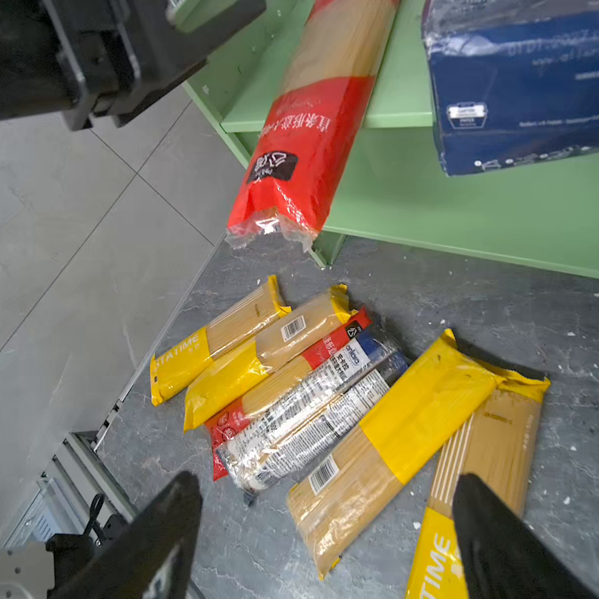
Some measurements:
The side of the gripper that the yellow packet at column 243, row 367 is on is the left.
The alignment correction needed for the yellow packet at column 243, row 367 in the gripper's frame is 11.7cm to the left and 23.7cm down.
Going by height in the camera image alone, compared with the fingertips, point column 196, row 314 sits higher.
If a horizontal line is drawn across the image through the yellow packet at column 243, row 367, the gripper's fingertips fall below it.
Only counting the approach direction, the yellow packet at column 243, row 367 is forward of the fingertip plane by 34.4cm.
